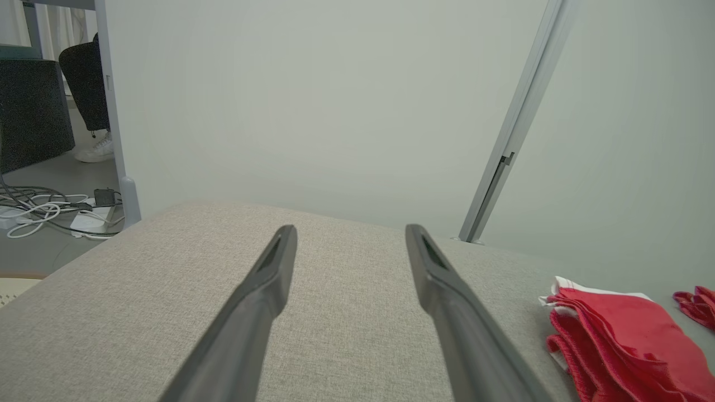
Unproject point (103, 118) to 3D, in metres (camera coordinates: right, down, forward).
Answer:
(-1.337, -0.501, 1.384)

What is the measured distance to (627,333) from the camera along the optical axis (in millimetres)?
250

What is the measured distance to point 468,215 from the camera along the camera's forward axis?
2.543ft

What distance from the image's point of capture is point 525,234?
79.4cm

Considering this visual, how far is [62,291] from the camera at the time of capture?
25.2 centimetres

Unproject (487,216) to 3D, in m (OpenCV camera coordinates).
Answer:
(0.369, 0.008, 0.778)

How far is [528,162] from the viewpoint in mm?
710

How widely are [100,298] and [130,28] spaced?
67.5cm

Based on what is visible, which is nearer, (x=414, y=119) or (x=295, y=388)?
(x=295, y=388)

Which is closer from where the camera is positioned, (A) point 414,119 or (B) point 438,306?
(B) point 438,306

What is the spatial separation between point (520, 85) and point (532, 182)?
252 mm

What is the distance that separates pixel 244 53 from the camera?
2.039 ft

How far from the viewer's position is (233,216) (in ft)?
1.407

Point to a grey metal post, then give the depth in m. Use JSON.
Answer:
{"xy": [519, 123], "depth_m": 0.677}

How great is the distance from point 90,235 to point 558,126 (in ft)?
4.767

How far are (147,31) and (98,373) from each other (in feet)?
2.417

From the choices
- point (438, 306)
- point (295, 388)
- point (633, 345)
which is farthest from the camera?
point (633, 345)

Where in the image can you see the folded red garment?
(620, 334)

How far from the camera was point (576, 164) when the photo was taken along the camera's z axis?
0.705 metres
